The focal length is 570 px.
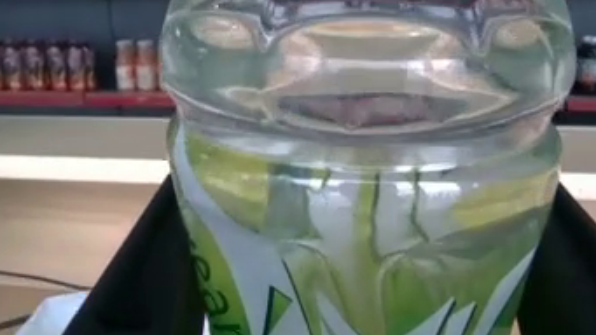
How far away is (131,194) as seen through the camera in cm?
54.9

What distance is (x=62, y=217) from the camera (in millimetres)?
569

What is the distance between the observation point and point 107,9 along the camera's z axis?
1.899 metres

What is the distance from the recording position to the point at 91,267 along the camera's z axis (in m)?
0.584

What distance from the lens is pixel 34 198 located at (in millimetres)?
565

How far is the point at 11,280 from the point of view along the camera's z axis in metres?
0.594

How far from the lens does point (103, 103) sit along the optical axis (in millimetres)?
1781

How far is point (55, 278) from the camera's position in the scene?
1.936 ft
